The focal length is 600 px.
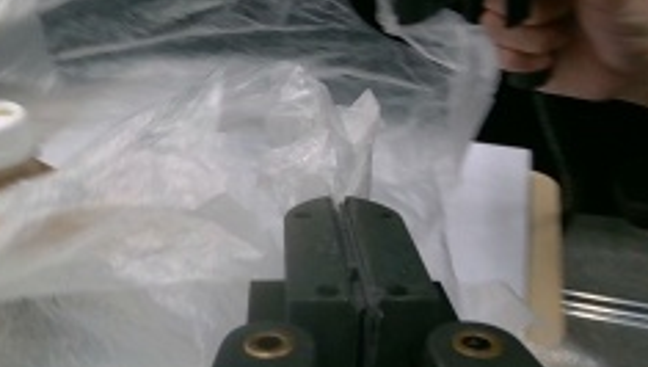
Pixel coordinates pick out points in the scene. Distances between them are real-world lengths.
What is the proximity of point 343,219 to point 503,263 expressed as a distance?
33.6cm

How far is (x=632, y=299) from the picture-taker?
1.33 meters

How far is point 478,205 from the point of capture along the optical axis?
0.48 metres

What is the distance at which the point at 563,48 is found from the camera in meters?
0.36

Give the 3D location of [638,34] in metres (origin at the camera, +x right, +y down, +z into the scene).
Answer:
(0.167, -0.079, 0.335)

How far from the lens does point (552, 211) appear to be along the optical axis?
1.664 ft

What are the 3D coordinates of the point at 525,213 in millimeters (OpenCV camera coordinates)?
(156, 24, 479)

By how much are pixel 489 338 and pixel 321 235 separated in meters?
0.03

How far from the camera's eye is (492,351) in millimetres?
70

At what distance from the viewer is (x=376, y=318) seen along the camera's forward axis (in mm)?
78

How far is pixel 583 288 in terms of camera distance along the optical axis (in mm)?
1344

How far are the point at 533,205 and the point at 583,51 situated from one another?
0.598 ft

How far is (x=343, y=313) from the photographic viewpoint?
80 mm

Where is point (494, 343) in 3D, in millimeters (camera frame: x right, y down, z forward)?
(20, 19, 72)

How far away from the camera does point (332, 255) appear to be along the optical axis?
0.09m
